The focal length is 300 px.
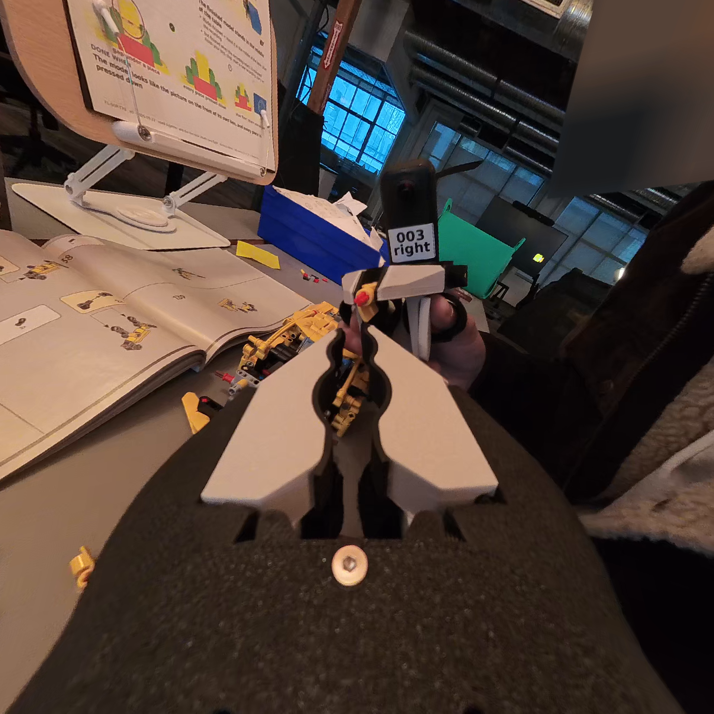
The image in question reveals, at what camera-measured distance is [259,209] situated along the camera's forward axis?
827 millimetres

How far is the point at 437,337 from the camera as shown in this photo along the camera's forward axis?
214 millimetres

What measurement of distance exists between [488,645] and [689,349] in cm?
23.0

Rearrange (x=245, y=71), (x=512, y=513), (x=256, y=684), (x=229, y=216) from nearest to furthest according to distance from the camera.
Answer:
(x=256, y=684) < (x=512, y=513) < (x=245, y=71) < (x=229, y=216)

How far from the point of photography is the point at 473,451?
0.244ft

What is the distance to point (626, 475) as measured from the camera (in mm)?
196

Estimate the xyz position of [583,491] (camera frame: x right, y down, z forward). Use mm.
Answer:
(172, 102, 228)

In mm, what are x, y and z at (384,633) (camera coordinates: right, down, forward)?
(4, 39, 43)

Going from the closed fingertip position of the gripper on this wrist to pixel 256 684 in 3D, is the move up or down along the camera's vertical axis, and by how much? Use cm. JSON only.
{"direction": "down", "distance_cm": 5.6}

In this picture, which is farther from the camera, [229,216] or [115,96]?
[229,216]

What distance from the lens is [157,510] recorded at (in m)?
0.06

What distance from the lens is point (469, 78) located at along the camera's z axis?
435.9cm

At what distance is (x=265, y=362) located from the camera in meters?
0.28

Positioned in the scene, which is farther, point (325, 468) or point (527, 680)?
point (325, 468)

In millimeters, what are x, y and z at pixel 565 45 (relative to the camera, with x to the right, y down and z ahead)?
(1828, -2735, 2627)

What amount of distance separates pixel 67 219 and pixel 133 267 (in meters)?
0.16

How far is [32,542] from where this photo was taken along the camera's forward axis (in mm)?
138

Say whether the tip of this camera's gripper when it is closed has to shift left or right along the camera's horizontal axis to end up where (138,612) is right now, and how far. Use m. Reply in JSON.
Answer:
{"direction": "left", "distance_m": 0.033}

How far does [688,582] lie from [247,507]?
0.932 feet

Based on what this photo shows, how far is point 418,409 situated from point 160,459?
18.6 centimetres

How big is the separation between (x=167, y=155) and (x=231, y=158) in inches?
3.35

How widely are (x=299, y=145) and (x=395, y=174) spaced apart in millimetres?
1431

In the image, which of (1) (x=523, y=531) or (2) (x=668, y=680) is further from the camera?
(2) (x=668, y=680)

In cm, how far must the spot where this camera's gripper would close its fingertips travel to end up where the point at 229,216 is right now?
67.0

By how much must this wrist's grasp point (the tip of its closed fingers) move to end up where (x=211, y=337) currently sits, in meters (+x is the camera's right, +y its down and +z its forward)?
(-0.134, -0.004, 0.123)

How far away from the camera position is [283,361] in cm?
26.7

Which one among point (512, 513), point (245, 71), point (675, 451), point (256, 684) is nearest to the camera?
point (256, 684)
